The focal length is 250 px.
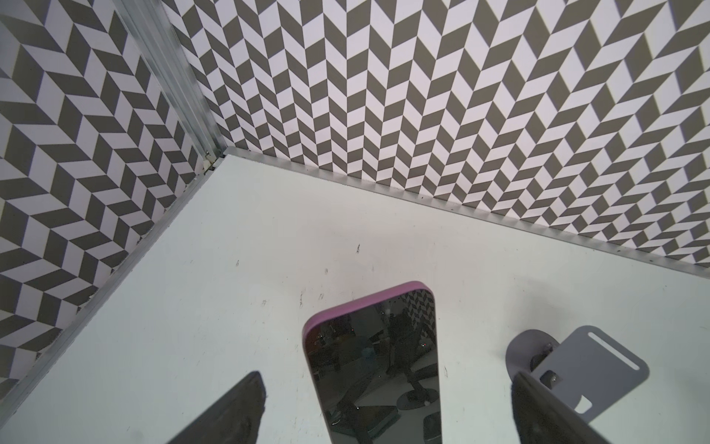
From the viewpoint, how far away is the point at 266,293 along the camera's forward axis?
299mm

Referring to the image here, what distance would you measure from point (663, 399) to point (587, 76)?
35.5 cm

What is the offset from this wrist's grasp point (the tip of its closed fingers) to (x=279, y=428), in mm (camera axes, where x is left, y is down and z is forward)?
(92, 120, 140)

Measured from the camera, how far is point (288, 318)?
287 millimetres

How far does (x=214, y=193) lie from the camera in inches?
14.51

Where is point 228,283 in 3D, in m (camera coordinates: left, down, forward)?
(0.178, 0.054, 0.301)

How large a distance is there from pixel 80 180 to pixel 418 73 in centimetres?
40.7

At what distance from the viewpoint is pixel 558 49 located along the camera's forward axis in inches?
9.74

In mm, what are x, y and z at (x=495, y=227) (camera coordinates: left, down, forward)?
(-191, -13, 394)

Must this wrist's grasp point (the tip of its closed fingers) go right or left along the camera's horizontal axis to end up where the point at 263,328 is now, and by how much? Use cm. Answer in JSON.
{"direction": "left", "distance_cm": 12.5}

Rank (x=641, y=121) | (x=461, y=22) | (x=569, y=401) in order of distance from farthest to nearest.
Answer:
(x=641, y=121) → (x=461, y=22) → (x=569, y=401)

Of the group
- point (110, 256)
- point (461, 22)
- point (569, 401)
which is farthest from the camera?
point (110, 256)

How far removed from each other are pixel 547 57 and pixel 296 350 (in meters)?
0.389

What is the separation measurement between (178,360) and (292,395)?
12.3 centimetres

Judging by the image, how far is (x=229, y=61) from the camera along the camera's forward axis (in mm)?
337

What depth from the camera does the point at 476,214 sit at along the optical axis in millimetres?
422

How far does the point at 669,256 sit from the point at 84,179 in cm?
82.6

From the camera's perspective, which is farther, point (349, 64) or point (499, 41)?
point (349, 64)

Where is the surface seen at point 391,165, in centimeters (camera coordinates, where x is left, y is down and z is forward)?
(-2.7, -10.7, 40.3)

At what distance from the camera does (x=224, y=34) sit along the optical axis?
312 mm

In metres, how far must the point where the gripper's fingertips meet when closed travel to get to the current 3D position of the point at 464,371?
0.229

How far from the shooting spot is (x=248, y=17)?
29.2 centimetres

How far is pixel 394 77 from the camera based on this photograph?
30.5cm

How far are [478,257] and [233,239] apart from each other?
344 millimetres

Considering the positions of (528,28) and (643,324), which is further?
(643,324)

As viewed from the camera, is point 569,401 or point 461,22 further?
point 461,22

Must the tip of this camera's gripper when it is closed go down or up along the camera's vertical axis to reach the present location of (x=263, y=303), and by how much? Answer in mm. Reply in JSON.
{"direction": "down", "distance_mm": 25}
